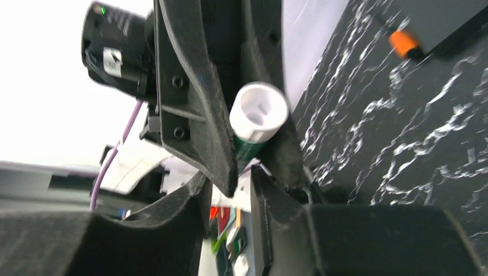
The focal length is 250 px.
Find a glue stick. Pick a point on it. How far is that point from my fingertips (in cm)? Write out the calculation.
Where the fingertips would meet: at (231, 170), depth ~ 14.9 cm
Glue stick: at (259, 111), depth ~ 9.7 cm
Forward = object depth - fingertip depth = 9.7 - 14.9 = -5.2 cm
Right of the fingertips ~ 1.4 cm
Down from the fingertips ~ -2.9 cm
Distance = sqrt(forward**2 + right**2 + down**2) = sqrt((-5.2)**2 + 1.4**2 + (-2.9)**2) = 6.1 cm
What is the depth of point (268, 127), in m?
0.091
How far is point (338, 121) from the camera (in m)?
0.548
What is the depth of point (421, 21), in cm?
37.2
